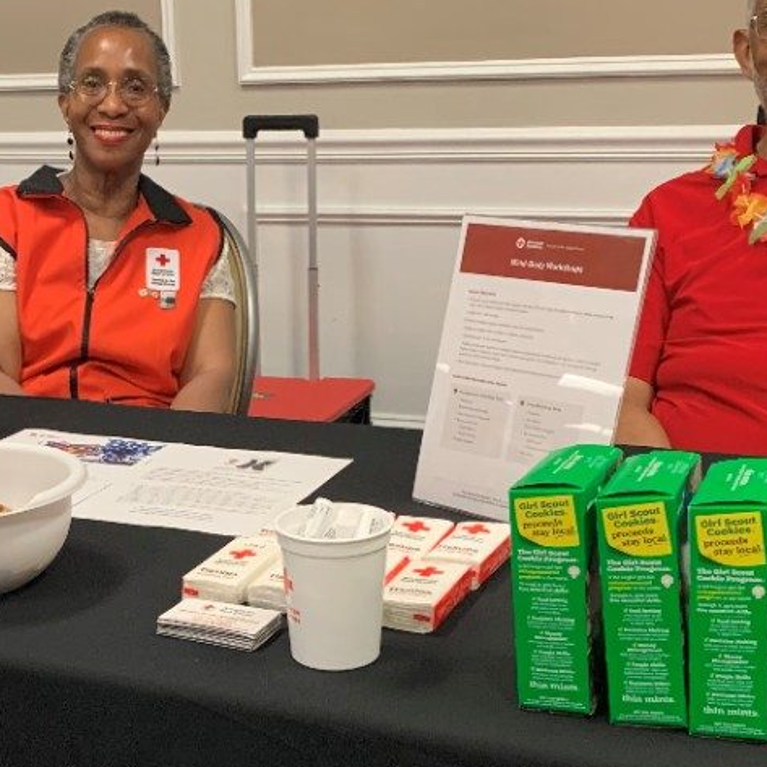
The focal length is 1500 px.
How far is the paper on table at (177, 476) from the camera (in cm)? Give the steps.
Edges: (7, 440), (338, 472)
True size ≈ 33.0 cm
Apparent size = √((338 - 7)² + (472 - 440)²) = 333 px
Depth = focal length · true size / apparent size = 1500 · 33.0 / 333 = 148.6 cm
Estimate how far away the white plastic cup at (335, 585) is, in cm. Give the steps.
Edges: (333, 500), (333, 672)
True size ≈ 12.0 cm
Apparent size = 672 - 500 = 172 px
Depth = focal length · true size / apparent size = 1500 · 12.0 / 172 = 104.7 cm
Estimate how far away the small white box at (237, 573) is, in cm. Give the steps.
Edges: (186, 597), (272, 535)
True size ≈ 8.3 cm
Apparent size = √((272 - 186)² + (597 - 535)²) = 106 px
Depth = focal length · true size / apparent size = 1500 · 8.3 / 106 = 117.5 cm
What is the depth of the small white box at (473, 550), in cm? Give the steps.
Edges: (426, 556), (509, 526)
True size ≈ 7.2 cm
Apparent size = √((509 - 426)² + (556 - 526)²) = 88 px
Depth = focal length · true size / apparent size = 1500 · 7.2 / 88 = 122.7 cm
